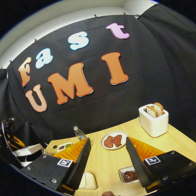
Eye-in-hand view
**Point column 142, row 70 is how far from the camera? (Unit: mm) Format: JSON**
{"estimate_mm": 658}

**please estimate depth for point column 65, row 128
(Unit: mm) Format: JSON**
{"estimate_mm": 832}

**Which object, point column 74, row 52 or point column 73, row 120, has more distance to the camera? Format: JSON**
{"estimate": "point column 73, row 120"}

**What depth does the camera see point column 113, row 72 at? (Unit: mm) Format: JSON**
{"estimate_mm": 667}

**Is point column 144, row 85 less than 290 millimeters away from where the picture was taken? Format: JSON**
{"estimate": false}

